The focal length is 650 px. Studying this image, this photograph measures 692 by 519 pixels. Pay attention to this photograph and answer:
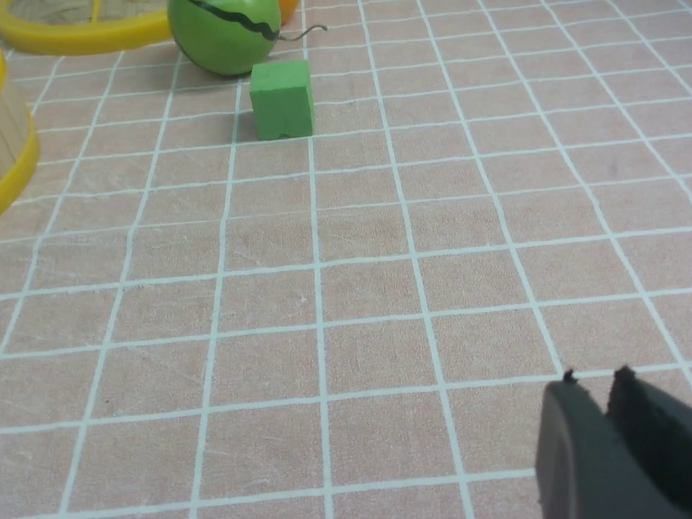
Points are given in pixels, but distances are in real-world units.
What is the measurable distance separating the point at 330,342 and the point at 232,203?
0.12 metres

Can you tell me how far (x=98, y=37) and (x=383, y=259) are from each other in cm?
33.2

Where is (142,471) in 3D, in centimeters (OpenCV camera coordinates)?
(-7.8, 8.1, 24.8)

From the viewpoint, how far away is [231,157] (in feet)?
1.32

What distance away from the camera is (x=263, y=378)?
277mm

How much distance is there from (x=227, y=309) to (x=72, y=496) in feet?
0.34

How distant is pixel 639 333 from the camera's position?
28.3 centimetres

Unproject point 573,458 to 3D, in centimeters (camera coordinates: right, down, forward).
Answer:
(3.0, 2.7, 8.8)

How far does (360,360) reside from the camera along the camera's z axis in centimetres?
28.1

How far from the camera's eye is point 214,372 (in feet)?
0.92

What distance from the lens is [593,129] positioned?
1.302 feet

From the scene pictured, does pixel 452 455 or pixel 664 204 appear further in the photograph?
pixel 664 204

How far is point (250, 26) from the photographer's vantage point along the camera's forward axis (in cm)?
43.9

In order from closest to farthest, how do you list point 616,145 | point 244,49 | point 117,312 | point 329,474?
point 329,474 → point 117,312 → point 616,145 → point 244,49

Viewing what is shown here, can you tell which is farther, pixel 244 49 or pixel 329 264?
pixel 244 49

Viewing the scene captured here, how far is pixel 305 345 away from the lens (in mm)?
289

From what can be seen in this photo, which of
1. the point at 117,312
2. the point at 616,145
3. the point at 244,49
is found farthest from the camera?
the point at 244,49

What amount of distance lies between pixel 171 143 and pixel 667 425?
373mm

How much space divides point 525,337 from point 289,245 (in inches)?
5.00

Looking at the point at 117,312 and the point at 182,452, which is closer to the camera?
the point at 182,452

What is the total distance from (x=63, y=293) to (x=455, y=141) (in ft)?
0.78

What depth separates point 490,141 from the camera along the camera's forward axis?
395 mm

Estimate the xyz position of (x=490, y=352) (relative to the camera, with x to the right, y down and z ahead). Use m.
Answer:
(0.062, 0.040, 0.280)
